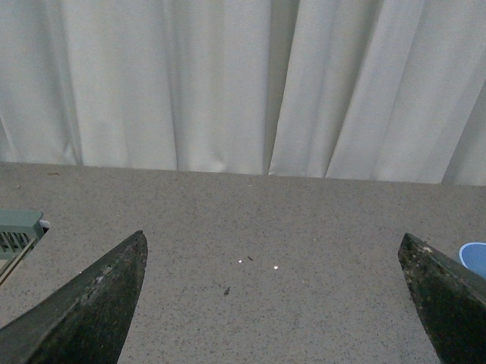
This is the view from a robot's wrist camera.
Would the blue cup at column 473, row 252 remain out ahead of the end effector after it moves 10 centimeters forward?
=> Yes
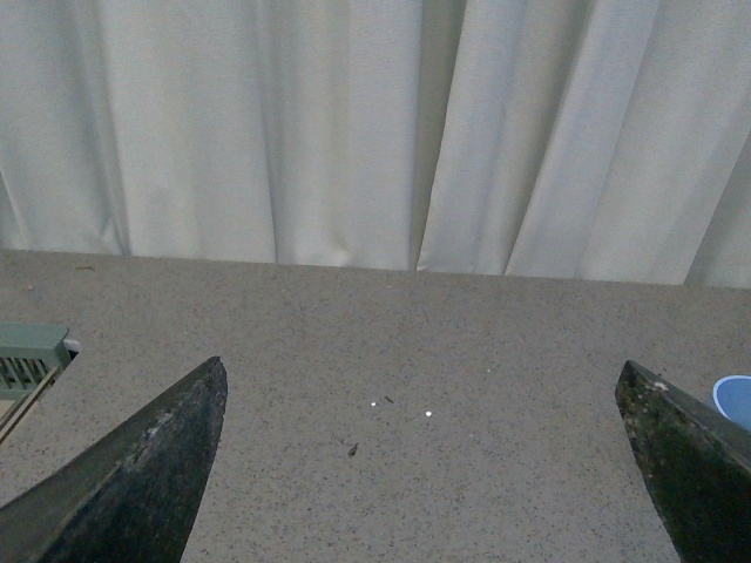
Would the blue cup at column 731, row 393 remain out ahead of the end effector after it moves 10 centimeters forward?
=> Yes
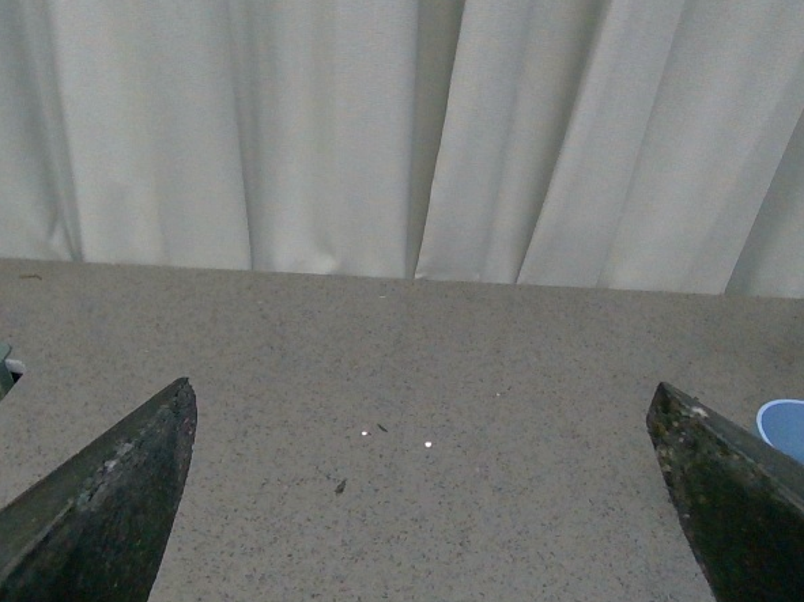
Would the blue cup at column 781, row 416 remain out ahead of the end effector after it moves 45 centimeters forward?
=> No
